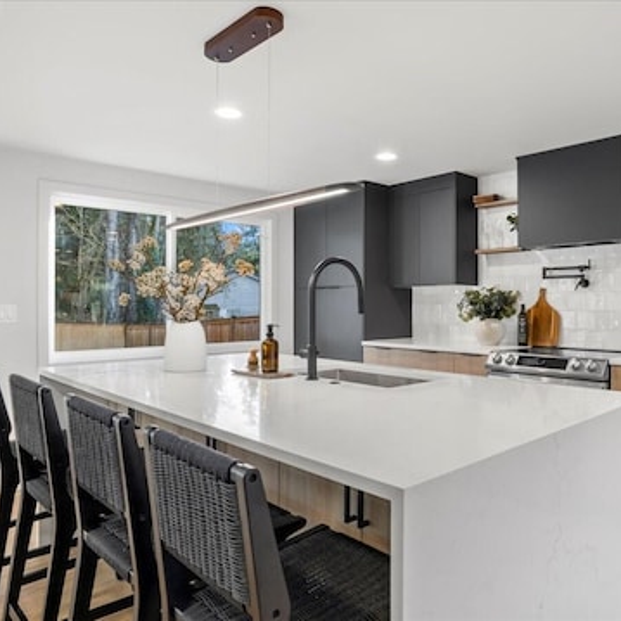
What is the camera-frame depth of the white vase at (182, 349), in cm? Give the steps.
Edge pixels: (185, 322), (185, 372)
Physical size across the line of sight ≈ 23.0 cm
Size in pixels = 372 - 322 = 50 px
Focal length ≈ 570 px
Depth = focal length * physical size / size in pixels = 570 * 23.0 / 50 = 262.2 cm
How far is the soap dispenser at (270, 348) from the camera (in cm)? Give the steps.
Edge pixels: (269, 323), (269, 373)
Physical size across the line of sight ≈ 22.1 cm
Size in pixels = 373 - 323 = 50 px
Depth = focal length * physical size / size in pixels = 570 * 22.1 / 50 = 251.9 cm
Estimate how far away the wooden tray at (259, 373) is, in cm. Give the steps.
Edge pixels: (231, 372), (294, 376)
Physical size across the line of sight ≈ 28.2 cm
Size in pixels = sqrt((294 - 231)^2 + (376 - 372)^2) = 63 px
Depth = focal length * physical size / size in pixels = 570 * 28.2 / 63 = 255.1 cm
